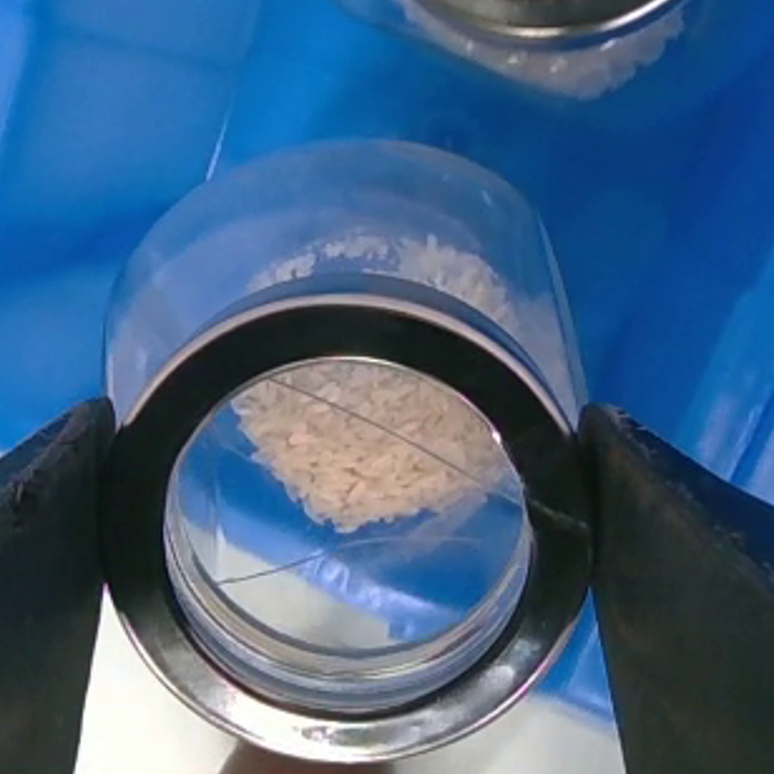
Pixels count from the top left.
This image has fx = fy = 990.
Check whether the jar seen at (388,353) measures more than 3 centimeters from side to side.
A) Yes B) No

A)

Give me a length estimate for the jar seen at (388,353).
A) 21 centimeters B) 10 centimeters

B)

